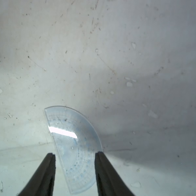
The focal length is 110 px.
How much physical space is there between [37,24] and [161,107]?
16.2 cm

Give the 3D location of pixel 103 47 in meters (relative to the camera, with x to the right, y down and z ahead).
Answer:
(0.005, -0.050, 0.121)

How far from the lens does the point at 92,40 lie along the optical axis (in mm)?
120

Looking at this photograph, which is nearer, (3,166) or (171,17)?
(171,17)

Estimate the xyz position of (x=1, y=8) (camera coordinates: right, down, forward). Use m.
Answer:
(-0.128, -0.113, 0.120)

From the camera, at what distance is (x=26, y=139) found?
0.443 feet

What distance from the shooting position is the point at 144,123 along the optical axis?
126 mm

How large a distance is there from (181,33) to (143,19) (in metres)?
0.035

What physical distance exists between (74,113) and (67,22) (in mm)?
98

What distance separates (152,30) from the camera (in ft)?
0.387

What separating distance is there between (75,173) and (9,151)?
0.101m

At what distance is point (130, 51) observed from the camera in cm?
12.0

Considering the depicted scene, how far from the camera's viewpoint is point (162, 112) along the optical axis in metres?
0.125

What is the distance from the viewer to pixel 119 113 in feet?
0.415

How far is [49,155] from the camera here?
0.274 feet

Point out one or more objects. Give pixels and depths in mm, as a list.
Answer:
- flat-lying protractor (71,147): 132 mm
